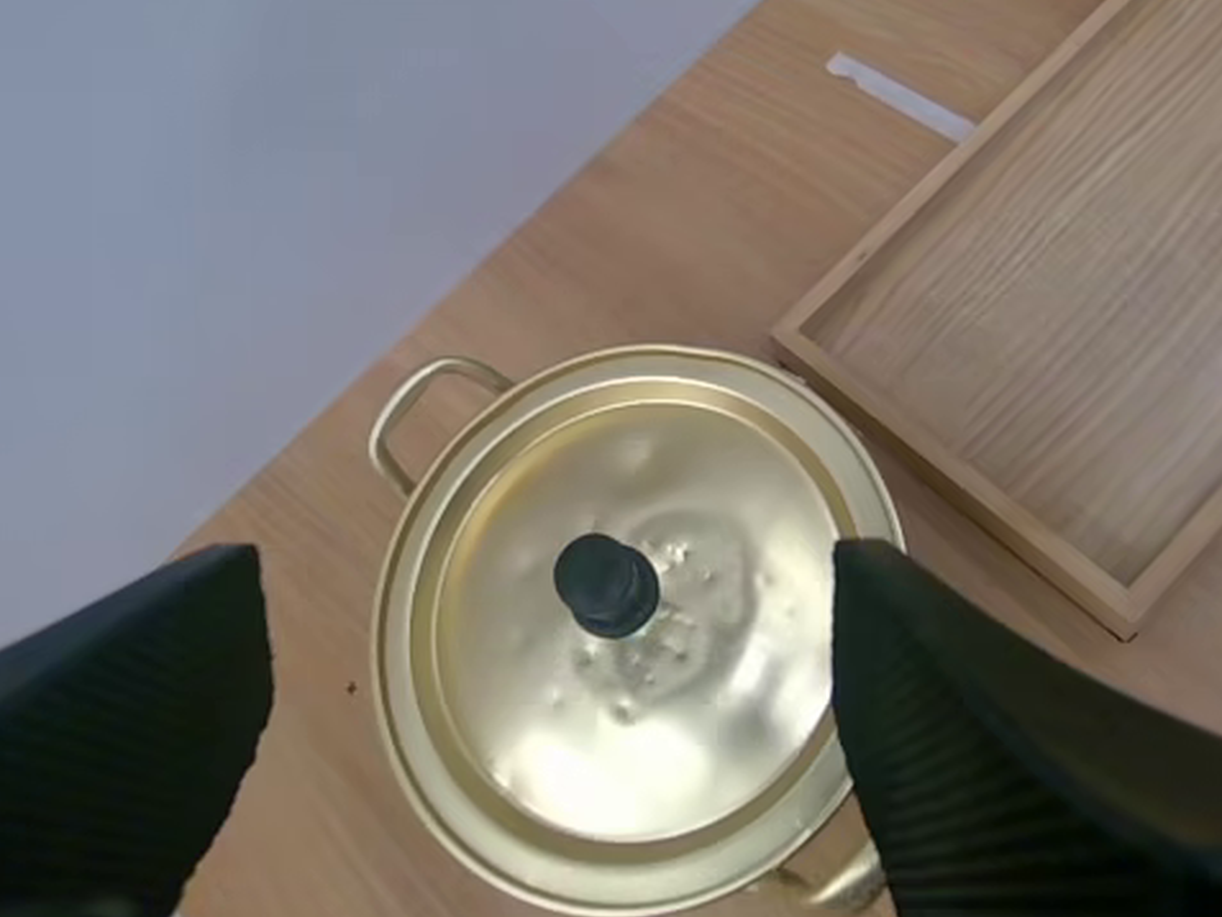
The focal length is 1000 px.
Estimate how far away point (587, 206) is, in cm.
46.9
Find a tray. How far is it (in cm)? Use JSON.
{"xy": [1148, 259], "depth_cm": 36.8}
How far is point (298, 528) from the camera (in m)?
0.433
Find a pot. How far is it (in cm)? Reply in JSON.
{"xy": [447, 708], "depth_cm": 30.4}
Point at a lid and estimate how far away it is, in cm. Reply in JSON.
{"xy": [685, 697], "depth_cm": 28.1}
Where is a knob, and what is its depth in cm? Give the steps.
Position in the image: (605, 585)
Edge pixels: (566, 544), (646, 624)
Size in pixels = √((646 - 566)² + (624 - 544)²) = 113 px
Real size ≈ 3.4 cm
Distance from the camera = focal length × real size / size in pixels = 1000 × 3.4 / 113 = 30.1 cm
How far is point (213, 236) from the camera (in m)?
0.368
